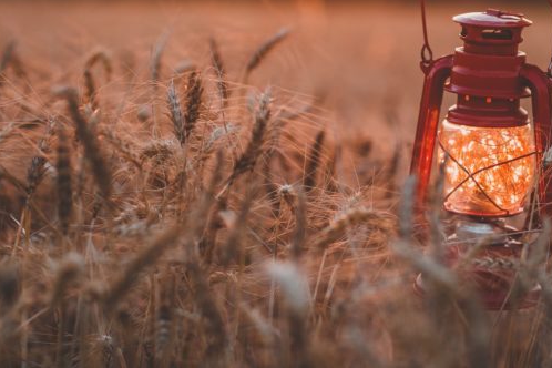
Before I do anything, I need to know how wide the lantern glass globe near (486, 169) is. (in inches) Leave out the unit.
3.0
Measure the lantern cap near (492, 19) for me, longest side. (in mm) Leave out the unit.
61
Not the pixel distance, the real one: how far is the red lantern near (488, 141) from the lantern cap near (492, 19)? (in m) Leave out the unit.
0.112
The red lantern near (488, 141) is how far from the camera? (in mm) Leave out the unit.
1039
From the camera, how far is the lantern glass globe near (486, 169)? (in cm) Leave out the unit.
97.9
